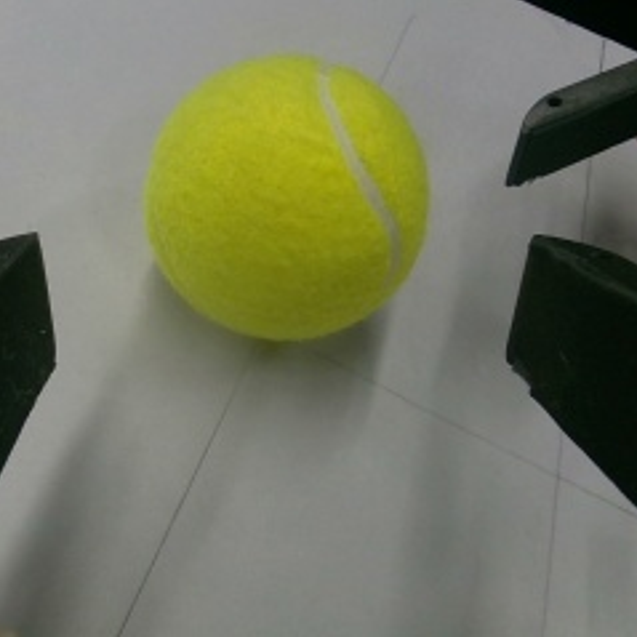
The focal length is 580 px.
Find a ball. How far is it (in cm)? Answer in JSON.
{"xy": [286, 198], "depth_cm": 11.1}
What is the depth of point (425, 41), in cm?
26.3
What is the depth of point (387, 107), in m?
0.121
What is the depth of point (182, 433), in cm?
14.2
